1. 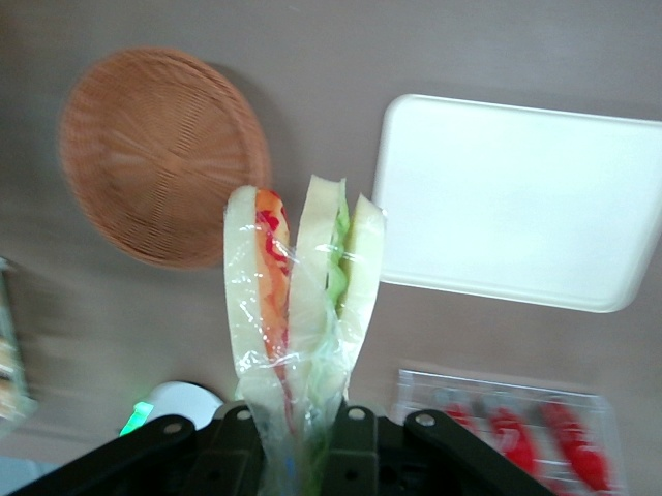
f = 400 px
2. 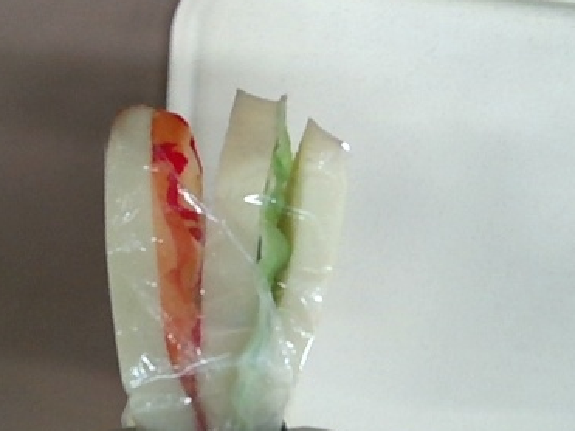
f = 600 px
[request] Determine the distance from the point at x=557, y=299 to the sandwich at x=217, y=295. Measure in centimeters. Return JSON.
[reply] {"value_cm": 22.2}
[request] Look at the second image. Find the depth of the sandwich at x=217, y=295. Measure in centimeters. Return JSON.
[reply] {"value_cm": 12.9}
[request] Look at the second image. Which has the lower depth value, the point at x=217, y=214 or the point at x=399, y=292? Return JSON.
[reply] {"value": "point at x=217, y=214"}
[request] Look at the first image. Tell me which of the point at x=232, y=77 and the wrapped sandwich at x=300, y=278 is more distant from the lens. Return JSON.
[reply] {"value": "point at x=232, y=77"}
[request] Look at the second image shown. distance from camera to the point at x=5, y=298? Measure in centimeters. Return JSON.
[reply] {"value_cm": 30.6}
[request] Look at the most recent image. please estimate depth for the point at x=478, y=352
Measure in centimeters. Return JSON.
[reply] {"value_cm": 30.6}
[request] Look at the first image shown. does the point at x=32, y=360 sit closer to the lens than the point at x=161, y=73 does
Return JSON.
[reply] {"value": false}
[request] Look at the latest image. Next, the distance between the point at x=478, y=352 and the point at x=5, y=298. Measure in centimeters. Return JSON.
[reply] {"value_cm": 24.3}
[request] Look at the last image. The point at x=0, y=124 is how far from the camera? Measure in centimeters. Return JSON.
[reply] {"value_cm": 27.3}
